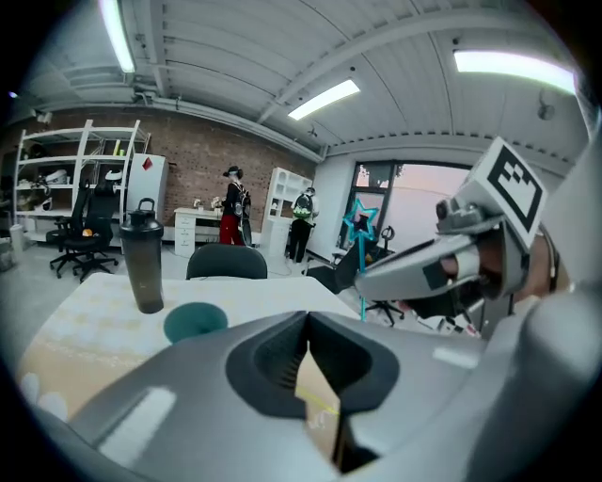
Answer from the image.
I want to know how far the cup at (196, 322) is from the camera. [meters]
Approximately 0.152 m.
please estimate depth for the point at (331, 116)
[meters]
Approximately 2.063 m.
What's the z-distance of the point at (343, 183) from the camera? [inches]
Approximately 123.6 in.
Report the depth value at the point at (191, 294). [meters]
Approximately 0.301 m.
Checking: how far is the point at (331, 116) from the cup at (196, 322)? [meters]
Approximately 3.118 m.
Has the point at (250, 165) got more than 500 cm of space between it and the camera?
No.
